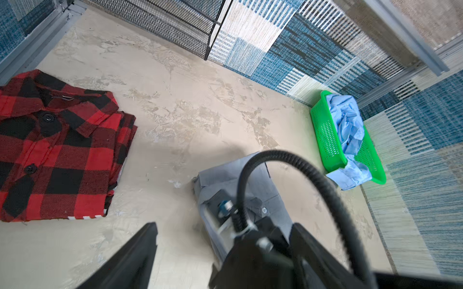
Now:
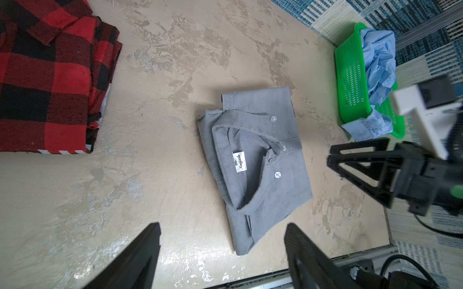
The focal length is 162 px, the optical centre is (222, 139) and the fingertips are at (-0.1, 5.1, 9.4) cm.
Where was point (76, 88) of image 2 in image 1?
[102, 165]
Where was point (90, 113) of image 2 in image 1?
[109, 184]
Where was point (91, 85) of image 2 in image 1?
[113, 161]
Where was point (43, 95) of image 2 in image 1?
[79, 172]
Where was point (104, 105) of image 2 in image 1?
[119, 175]
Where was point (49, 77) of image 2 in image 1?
[84, 159]
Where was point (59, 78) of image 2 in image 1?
[91, 159]
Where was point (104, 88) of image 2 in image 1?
[121, 162]
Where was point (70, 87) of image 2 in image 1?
[98, 165]
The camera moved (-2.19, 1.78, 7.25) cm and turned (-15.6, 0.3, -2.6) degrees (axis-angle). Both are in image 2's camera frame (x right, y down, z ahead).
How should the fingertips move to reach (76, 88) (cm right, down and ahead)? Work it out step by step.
Same point in image 1: (102, 165)
Lens distortion: small, but non-square pixels can throw off triangulation
Depth by eye ≈ 20.6 cm
Right of the camera ≈ -18.6 cm
Down from the camera ≈ -6.1 cm
From the fingertips = (right, down, depth) - fingertips = (-18.6, -6.1, 20.6) - (-0.1, 5.1, 9.4) = (-18.5, -11.2, 11.2) cm
Between the fingers? no
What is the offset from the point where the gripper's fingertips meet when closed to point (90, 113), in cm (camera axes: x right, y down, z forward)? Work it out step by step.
Same point in image 1: (109, 184)
Lens distortion: small
Corrected for the turn = (109, 184) rotated by (15.6, -0.3, 2.6) degrees = (111, 134)
Shift in x = 111 - 90 = 21 px
Pixels from centre = 111 - 222 = -111 px
Depth = (focal length * move right - pixels from centre * move ahead) / shift = (162 * (-2.19) - (-111) * 7.25) / 21 = (-354.78 - (-804.75)) / 21 = 449.97 / 21 = 21.4 cm
Right of the camera ≈ -17.4 cm
Down from the camera ≈ -3.2 cm
From the fingertips = (right, down, depth) - fingertips = (-17.4, -3.2, 21.4) - (-0.1, 5.1, 9.4) = (-17.3, -8.3, 12.0) cm
Between the fingers? no
